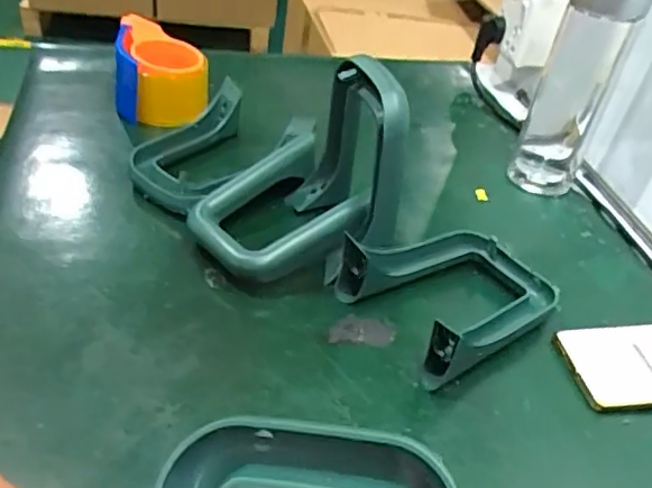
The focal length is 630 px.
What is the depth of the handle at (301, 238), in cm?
54.7
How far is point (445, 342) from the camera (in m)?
0.474
